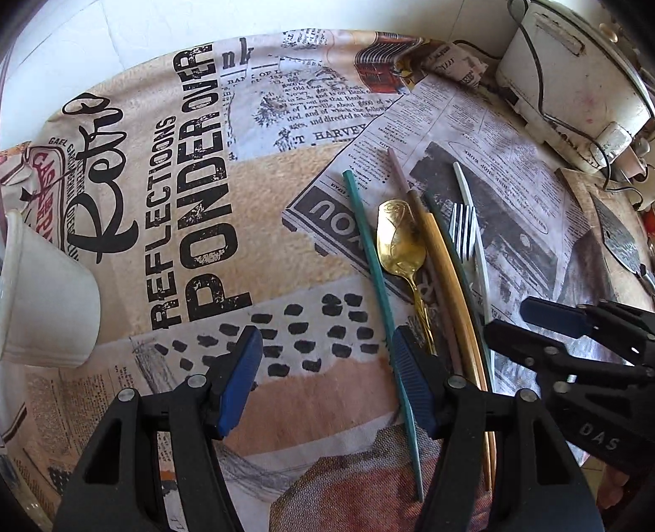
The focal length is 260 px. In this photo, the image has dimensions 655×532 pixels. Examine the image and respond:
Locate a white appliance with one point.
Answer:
[575,79]

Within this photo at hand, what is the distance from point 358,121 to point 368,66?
0.134 m

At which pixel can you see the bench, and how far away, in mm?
(285, 256), 156 mm

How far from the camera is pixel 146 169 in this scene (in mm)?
173

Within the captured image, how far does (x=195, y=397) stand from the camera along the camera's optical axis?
0.066 m

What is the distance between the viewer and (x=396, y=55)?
254 millimetres

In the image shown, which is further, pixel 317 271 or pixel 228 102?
pixel 228 102

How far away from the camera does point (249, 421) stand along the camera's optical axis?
0.121 metres

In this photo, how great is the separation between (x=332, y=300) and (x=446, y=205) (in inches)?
4.46

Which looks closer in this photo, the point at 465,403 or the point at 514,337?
the point at 465,403

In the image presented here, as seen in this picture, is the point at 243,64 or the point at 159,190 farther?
the point at 243,64

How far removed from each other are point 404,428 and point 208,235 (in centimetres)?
17.2

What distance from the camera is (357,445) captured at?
121 mm

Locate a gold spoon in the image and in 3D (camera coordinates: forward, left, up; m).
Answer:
(401, 243), at (0.158, -0.046, 0.014)

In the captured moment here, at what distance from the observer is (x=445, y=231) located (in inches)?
6.39

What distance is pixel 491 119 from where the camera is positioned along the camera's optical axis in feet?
0.797

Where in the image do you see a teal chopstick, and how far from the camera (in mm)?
(371, 256), 156 mm

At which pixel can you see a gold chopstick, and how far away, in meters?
(447, 264), 0.152 meters

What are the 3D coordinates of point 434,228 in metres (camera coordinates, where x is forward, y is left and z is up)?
(0.159, -0.070, 0.025)

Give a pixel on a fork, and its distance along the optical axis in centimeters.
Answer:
[464,235], 16.8 centimeters

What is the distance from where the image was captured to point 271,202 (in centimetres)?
16.9

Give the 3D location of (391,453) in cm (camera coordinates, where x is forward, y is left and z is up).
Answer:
(12.0, -3.8, -11.1)

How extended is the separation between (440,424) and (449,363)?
90 millimetres
